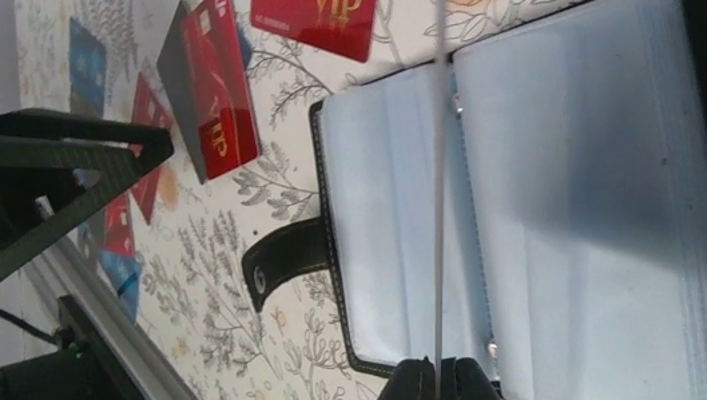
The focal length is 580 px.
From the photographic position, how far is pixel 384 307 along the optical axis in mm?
198

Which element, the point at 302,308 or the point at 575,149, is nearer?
the point at 575,149

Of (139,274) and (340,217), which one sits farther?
(139,274)

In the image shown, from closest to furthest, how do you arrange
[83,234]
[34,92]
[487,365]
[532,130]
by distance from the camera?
1. [532,130]
2. [487,365]
3. [83,234]
4. [34,92]

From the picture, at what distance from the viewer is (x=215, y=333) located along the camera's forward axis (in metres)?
0.334

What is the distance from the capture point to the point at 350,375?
0.234 m

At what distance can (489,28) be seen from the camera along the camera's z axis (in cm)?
15.9

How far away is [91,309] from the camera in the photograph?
52.4 centimetres

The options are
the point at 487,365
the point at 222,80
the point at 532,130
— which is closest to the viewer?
the point at 532,130

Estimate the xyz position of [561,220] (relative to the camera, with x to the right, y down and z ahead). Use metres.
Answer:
(0.050, 0.005, 0.133)

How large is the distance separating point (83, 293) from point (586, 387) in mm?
507

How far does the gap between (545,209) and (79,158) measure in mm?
199

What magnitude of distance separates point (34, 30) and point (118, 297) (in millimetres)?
283

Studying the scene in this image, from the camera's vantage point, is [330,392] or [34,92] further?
[34,92]

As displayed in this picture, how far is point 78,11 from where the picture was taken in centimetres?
46.3

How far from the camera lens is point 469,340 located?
168mm

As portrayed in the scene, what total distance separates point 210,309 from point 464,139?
223mm

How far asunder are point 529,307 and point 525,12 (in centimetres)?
7.8

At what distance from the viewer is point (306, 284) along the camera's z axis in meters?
0.253

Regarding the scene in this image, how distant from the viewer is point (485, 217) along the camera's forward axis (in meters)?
0.155

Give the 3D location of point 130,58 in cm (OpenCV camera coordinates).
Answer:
(-14.1, -9.1, 38.8)

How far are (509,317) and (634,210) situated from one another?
4.8 centimetres

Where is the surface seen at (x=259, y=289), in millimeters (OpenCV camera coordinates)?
(-33, 32, 215)
